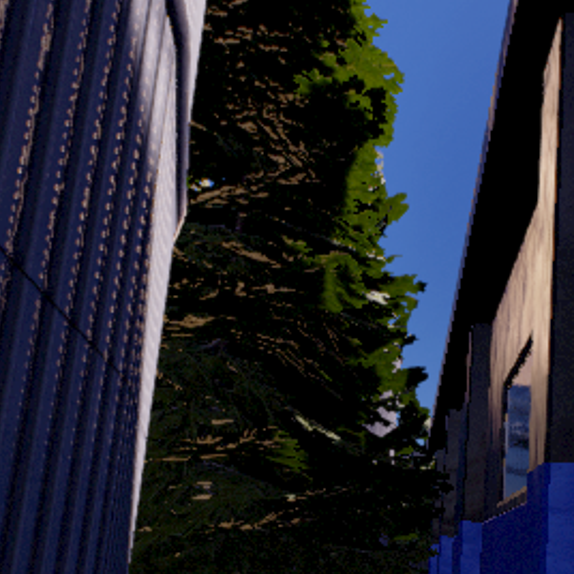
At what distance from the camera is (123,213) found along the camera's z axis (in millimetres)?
2285

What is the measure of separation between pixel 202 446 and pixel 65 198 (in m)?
5.21

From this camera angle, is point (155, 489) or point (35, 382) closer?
point (35, 382)

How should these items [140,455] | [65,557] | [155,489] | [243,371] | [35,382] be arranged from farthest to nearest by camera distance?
1. [243,371]
2. [155,489]
3. [140,455]
4. [65,557]
5. [35,382]

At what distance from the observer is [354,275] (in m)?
8.00

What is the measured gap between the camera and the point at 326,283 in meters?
8.37

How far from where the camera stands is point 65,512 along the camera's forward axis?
183cm

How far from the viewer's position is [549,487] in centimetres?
614

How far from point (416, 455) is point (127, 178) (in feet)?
120

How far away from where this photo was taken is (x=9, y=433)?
148 cm

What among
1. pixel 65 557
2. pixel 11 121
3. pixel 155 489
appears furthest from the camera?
pixel 155 489

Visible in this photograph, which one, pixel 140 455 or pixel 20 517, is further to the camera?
pixel 140 455

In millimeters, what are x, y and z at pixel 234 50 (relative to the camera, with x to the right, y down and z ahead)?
(-723, -3410, 11722)

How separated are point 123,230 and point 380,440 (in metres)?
9.28

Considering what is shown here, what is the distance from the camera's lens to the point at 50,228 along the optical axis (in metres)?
1.69

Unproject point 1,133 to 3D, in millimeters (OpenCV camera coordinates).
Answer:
(-525, -259, 1441)

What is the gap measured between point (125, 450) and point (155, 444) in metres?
6.68

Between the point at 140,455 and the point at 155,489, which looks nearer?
the point at 140,455

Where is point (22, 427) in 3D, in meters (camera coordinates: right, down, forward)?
(-0.58, 0.32, 1.55)

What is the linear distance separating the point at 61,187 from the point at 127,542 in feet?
6.82

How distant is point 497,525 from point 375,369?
13.1 ft

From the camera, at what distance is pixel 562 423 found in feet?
20.9

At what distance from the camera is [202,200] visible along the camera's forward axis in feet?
32.6
